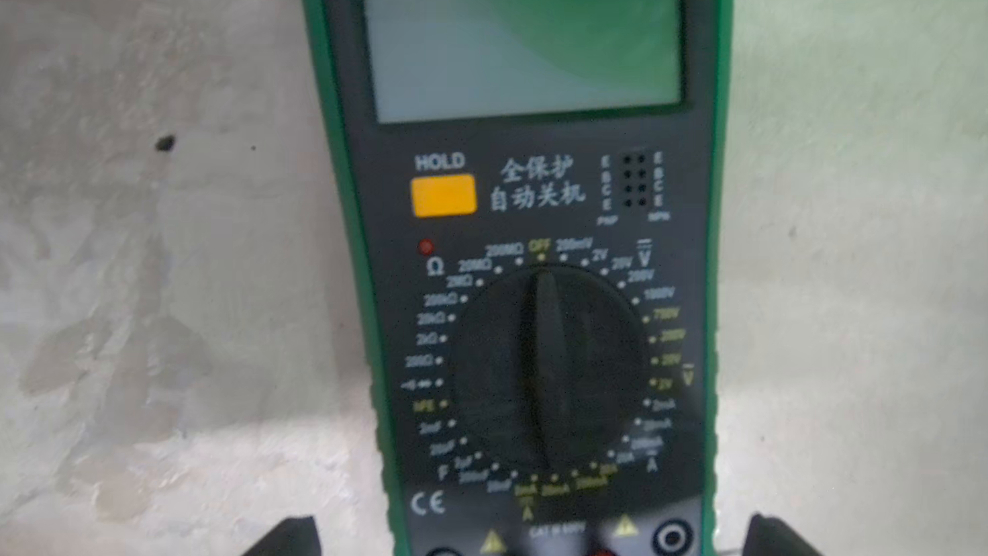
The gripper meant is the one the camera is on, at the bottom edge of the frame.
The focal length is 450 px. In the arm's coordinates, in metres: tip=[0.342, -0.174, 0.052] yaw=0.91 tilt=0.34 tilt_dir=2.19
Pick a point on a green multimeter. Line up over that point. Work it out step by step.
Green multimeter: pixel (521, 23)
Going straight down, the gripper lands at: (530, 518)
Gap right in the picture ≈ -0.002 m
Gap up in the picture ≈ 0.097 m
Picture right, in the arm's axes = (cos(yaw), sin(yaw)) = (cos(0.91), sin(0.91)) = (0.614, 0.790)
Picture up, in the arm's axes = (-sin(yaw), cos(yaw)) = (-0.790, 0.614)
Move = gap right * picture right + gap up * picture up = -0.002 * (0.614, 0.790) + 0.097 * (-0.790, 0.614) = (-0.078, 0.058) m
New position = tip + move = (0.342, -0.174) + (-0.078, 0.058) = (0.264, -0.116) m
Distance to move = sqrt((-0.078)^2 + 0.058^2) = 0.097 m
Lined up to begin with (within 0.02 m)? 0.097 >= 0.02, so no
